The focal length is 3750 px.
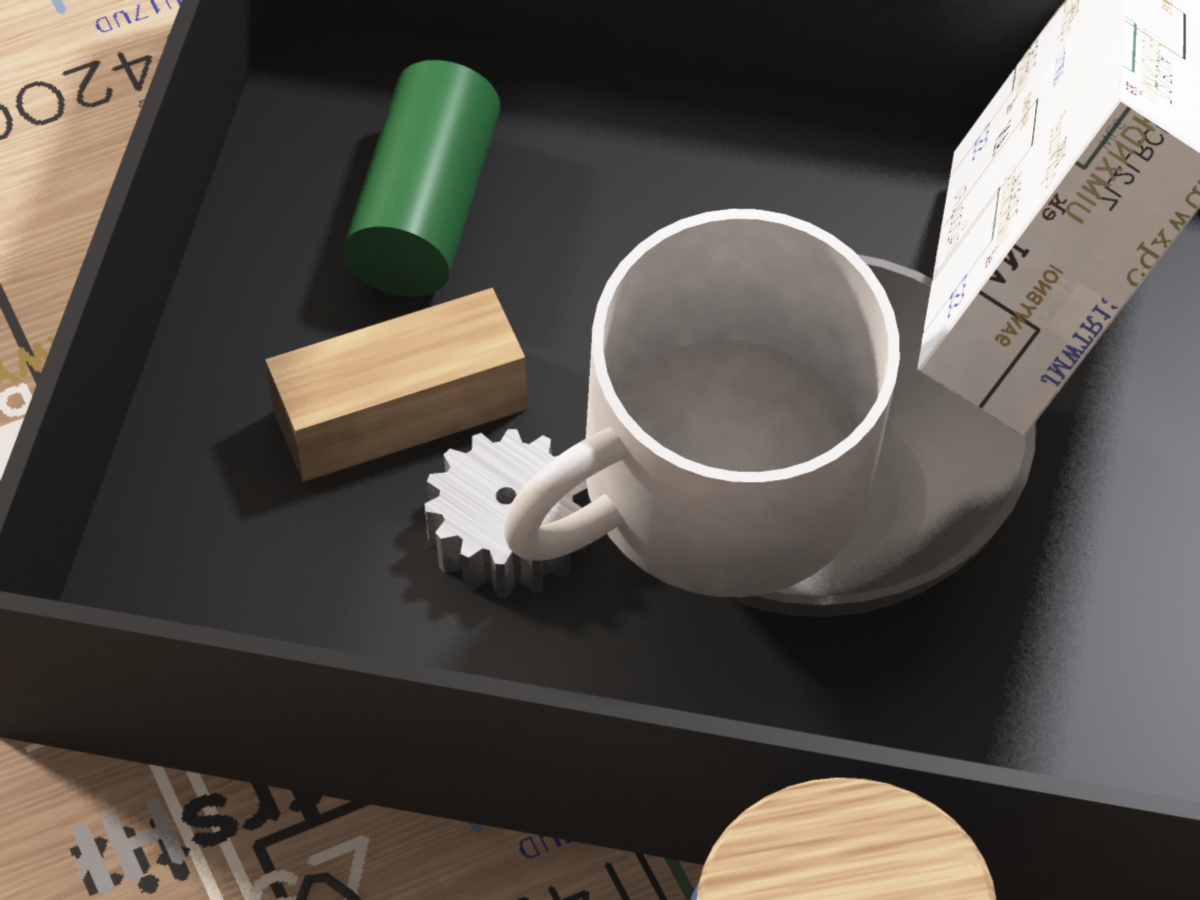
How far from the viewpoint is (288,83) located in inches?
50.09

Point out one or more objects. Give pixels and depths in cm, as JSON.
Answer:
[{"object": "mug", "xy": [729, 391], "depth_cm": 112.1}, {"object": "block", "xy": [398, 384], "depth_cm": 116.4}]

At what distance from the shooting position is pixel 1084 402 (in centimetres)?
118.8

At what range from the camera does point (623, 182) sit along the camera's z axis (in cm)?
124.4

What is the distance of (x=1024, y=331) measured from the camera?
41.62 inches

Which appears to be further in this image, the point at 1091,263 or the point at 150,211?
the point at 150,211

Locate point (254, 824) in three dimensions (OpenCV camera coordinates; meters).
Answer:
(-0.102, 0.111, 1.109)

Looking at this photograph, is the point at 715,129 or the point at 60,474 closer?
the point at 60,474

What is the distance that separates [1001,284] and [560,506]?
0.553 ft

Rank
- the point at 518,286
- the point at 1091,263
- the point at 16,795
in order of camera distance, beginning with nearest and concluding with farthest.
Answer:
1. the point at 1091,263
2. the point at 16,795
3. the point at 518,286

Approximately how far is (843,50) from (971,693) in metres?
0.24

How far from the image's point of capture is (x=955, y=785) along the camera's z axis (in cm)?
103.1

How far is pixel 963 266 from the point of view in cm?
109.4

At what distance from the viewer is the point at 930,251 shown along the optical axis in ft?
4.02

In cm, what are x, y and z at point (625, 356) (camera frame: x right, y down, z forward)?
(0.7, -2.8, 110.5)

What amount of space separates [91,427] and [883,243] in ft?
0.87

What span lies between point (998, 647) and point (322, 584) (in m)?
0.21

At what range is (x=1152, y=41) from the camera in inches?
42.66
